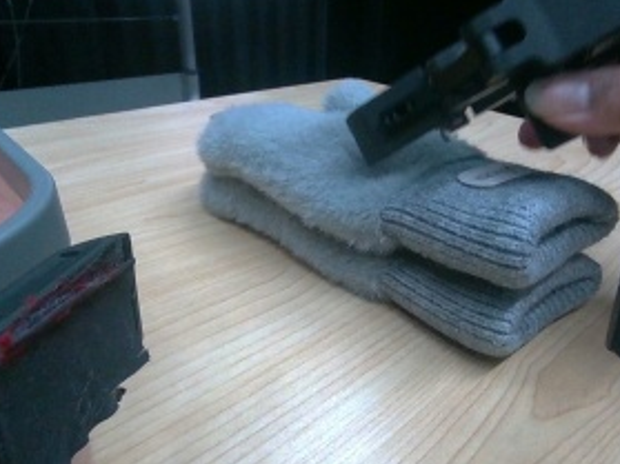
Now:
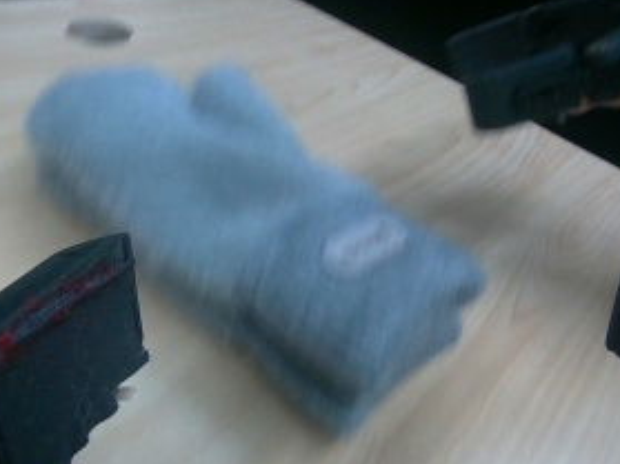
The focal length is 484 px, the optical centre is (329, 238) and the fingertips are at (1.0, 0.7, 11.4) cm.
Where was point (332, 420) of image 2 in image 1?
[487, 329]
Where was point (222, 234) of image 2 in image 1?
[367, 186]
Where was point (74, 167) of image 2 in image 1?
[240, 157]
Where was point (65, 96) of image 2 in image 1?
[230, 116]
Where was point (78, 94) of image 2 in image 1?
[238, 114]
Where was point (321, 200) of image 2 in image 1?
[449, 157]
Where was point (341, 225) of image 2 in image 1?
[470, 167]
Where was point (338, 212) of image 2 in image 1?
[466, 160]
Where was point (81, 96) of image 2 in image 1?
[240, 115]
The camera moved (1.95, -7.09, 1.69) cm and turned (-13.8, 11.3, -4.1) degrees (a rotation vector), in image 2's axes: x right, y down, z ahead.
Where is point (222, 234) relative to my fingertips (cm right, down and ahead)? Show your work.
Same point in image 1: (367, 186)
Lens distortion: small
With the camera's turn undone = (367, 186) rotated by (13.8, -11.3, 4.1) degrees = (278, 61)
Shift in y = 61 - 234 = -173 px
Pixels from centre = 61 - 238 = -177 px
Depth = (focal length * move down - pixels from centre * move ahead) / shift = (484 * (-7.09) - (-177) * 1.69) / (-173) = (-3431.56 - (-299.13)) / (-173) = -3132.43 / (-173) = 18.1 cm
Right of the camera = (x - centre x) * depth / focal length = (222 - 329) * 18.1 / 484 = -4.0 cm
Down from the camera = (y - centre y) * depth / focal length = (234 - 238) * 18.1 / 484 = -0.1 cm
Offset = (right, down, depth) - fingertips = (-4.0, -0.1, 18.1) - (1.0, 0.7, 11.4) = (-5.0, -0.8, 6.7) cm
Would the fingertips close on that exact spot? no
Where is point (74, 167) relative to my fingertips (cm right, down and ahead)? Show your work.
Same point in image 1: (240, 157)
Lens distortion: small
With the camera's turn undone = (240, 157) rotated by (13.8, -11.3, 4.1) degrees = (136, 9)
Shift in y = 9 - 167 = -158 px
Pixels from centre = 9 - 238 = -229 px
Depth = (focal length * move down - pixels from centre * move ahead) / shift = (484 * (-7.09) - (-229) * 1.69) / (-158) = (-3431.56 - (-387.01)) / (-158) = -3044.55 / (-158) = 19.3 cm
Right of the camera = (x - centre x) * depth / focal length = (74 - 329) * 19.3 / 484 = -10.2 cm
Down from the camera = (y - centre y) * depth / focal length = (167 - 238) * 19.3 / 484 = -2.8 cm
Offset = (right, down, depth) - fingertips = (-10.2, -2.8, 19.3) - (1.0, 0.7, 11.4) = (-11.2, -3.5, 7.9) cm
Would the fingertips close on that exact spot? no
